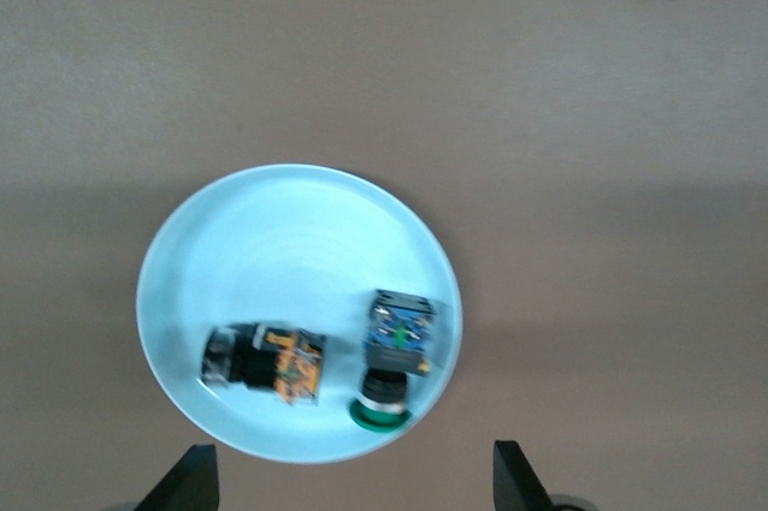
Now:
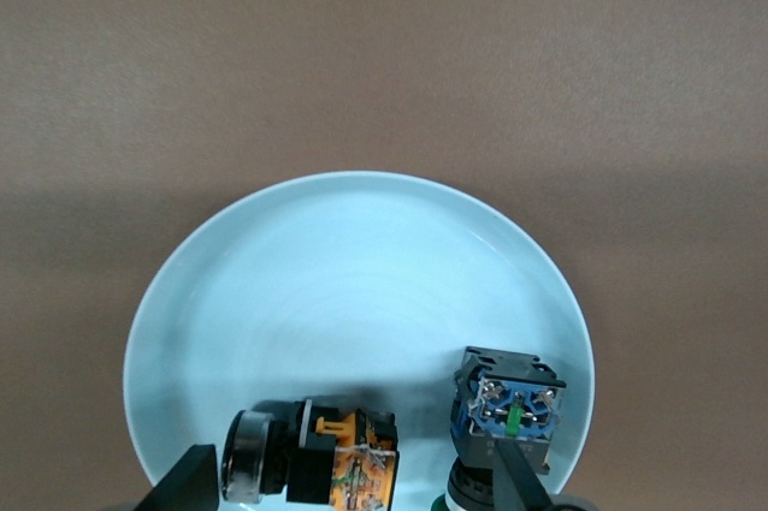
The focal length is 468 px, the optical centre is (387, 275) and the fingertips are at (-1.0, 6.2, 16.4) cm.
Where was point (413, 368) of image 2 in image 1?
[339, 303]
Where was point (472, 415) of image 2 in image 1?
[371, 331]
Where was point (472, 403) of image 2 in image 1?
[372, 323]
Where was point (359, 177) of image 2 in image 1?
[302, 168]
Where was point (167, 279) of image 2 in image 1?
[167, 234]
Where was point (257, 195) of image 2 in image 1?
[230, 177]
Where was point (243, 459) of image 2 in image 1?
[216, 356]
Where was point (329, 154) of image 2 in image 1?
[282, 151]
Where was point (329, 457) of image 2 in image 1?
[273, 355]
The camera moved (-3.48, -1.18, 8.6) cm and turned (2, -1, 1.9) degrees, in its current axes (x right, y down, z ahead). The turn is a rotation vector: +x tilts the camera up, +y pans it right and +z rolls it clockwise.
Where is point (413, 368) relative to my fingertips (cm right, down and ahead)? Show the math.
Match in image 1: (339, 303)
Lens distortion: small
With the camera's turn undone = (339, 303) rotated by (-2, 1, -1.9) degrees = (348, 321)
Shift in x = 348 - 413 = -65 px
Pixels from centre = 348 - 387 = -39 px
Depth = (focal length * move right - pixels from centre * move ahead) / shift = (468 * (-3.48) - (-39) * 8.6) / (-65) = (-1628.64 - (-335.4)) / (-65) = -1293.24 / (-65) = 19.9 cm
Right of the camera = (x - centre x) * depth / focal length = (413 - 387) * 19.9 / 468 = 1.1 cm
Down from the camera = (y - centre y) * depth / focal length = (368 - 275) * 19.9 / 468 = 4.0 cm
Offset = (right, down, depth) - fingertips = (1.1, 4.0, 19.9) - (-1.0, 6.2, 16.4) = (2.1, -2.2, 3.5) cm
Between the fingers? no
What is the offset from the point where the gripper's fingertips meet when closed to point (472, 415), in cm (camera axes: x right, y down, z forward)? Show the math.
Match in image 1: (371, 331)
Lens distortion: small
With the camera's turn undone = (371, 331) rotated by (-2, 1, -1.9) degrees = (381, 348)
Shift in x = 381 - 472 = -91 px
Pixels from centre = 381 - 387 = -6 px
Depth = (focal length * move right - pixels from centre * move ahead) / shift = (468 * (-3.48) - (-6) * 8.6) / (-91) = (-1628.64 - (-51.6)) / (-91) = -1577.04 / (-91) = 17.3 cm
Right of the camera = (x - centre x) * depth / focal length = (472 - 387) * 17.3 / 468 = 3.1 cm
Down from the camera = (y - centre y) * depth / focal length = (415 - 275) * 17.3 / 468 = 5.2 cm
Offset = (right, down, depth) - fingertips = (3.1, 5.2, 17.3) - (-1.0, 6.2, 16.4) = (4.1, -1.0, 0.9) cm
Between the fingers? maybe
